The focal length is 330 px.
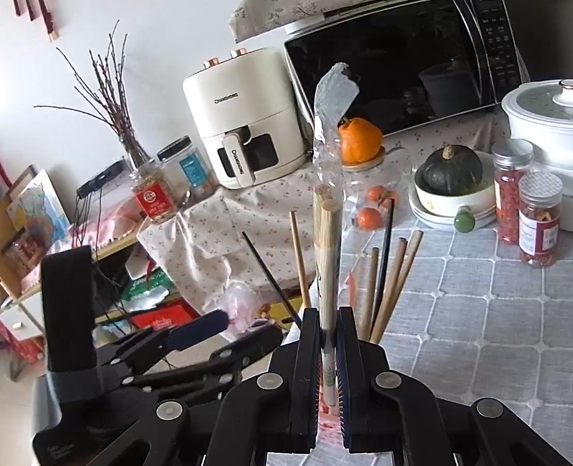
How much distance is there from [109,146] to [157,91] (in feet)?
0.875

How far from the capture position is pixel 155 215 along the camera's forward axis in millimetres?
787

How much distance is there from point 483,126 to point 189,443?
73.5cm

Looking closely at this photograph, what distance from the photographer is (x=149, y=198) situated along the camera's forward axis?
2.504ft

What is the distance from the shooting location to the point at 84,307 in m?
0.128

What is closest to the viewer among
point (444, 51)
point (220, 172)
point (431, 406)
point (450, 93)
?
point (431, 406)

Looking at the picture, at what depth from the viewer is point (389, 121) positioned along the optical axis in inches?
22.97

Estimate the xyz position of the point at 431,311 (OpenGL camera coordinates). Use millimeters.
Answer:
(182, -101, -376)

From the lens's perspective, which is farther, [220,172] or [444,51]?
[220,172]

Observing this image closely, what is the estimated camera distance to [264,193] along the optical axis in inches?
28.68

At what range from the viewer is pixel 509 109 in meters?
0.350

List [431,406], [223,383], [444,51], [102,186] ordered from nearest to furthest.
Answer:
[431,406] < [223,383] < [444,51] < [102,186]

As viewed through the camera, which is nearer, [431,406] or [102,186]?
[431,406]

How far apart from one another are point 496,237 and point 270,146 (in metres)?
0.482

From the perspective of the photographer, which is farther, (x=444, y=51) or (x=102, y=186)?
(x=102, y=186)

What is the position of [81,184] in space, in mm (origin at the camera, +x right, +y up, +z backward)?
(-786, 180, -1052)

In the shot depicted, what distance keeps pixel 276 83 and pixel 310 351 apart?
664 mm

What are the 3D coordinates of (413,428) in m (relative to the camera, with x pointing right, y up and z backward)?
(0.027, -0.044, -0.059)

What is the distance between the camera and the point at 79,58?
32.03 inches

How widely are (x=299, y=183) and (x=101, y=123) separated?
29.16 inches

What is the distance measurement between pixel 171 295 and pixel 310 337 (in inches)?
34.58

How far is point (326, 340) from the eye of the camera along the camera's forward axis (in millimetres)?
114

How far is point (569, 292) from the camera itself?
0.282m
